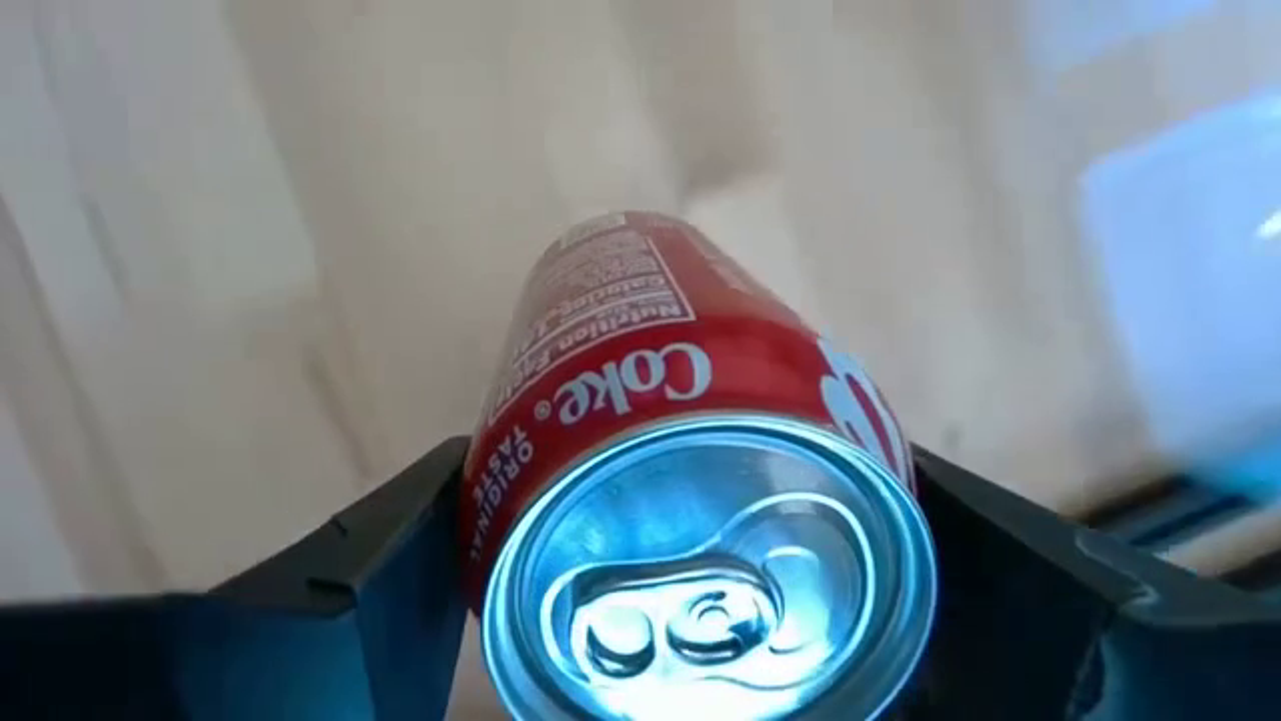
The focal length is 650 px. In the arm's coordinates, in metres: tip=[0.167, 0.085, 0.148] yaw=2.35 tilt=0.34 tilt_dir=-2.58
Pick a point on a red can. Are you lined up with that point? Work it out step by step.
Red can: pixel (701, 541)
Going straight down, the gripper lands at: (703, 472)
Offset right in the image ≈ -0.005 m
Offset up in the image ≈ -0.002 m
Image right, in the arm's axes = (cos(yaw), sin(yaw)) = (cos(2.35), sin(2.35)) = (-0.703, 0.711)
Image up, in the arm's axes = (-sin(yaw), cos(yaw)) = (-0.711, -0.703)
Move = offset right × image right + offset up × image up = -0.005 × (-0.703, 0.711) + (-0.002) × (-0.711, -0.703) = (0.005, -0.002) m
Target = tip + move = (0.167, 0.085) + (0.005, -0.002) = (0.172, 0.083) m
Length of the move = √(0.005² + (-0.002)²) = 0.005 m
Lined up (within 0.02 m)? 0.005 < 0.02, so yes
